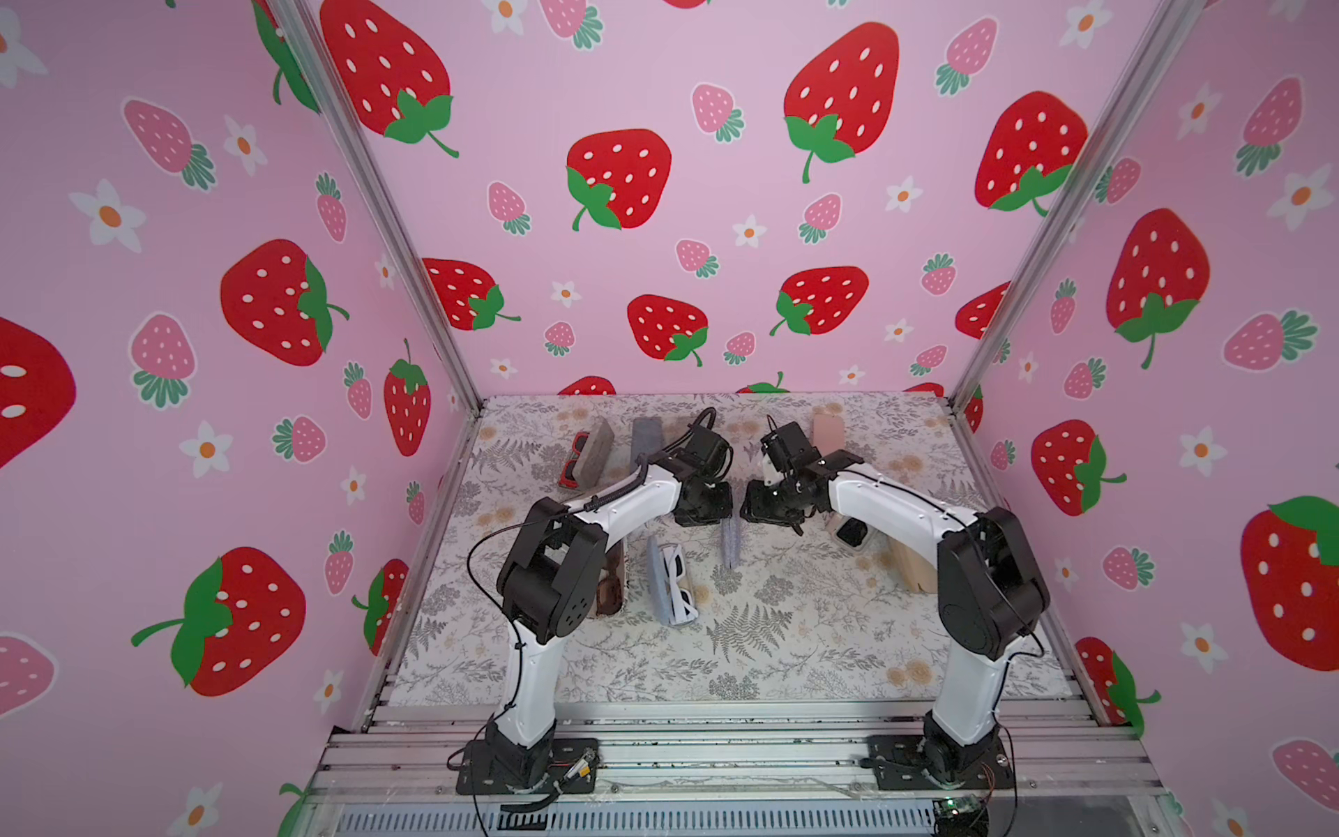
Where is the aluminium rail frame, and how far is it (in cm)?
(661, 770), 76.5 cm
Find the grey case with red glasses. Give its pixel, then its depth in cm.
(591, 454), 104.4 cm
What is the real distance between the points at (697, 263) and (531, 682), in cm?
78.6
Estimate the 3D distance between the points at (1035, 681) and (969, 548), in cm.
52.2
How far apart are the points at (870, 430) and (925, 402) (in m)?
0.186
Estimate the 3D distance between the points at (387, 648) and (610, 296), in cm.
78.9
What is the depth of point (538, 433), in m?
1.177
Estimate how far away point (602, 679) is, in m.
0.838
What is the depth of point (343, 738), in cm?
79.7
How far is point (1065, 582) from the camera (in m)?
0.927
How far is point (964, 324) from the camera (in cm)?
109.2
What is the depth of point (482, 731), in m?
0.656
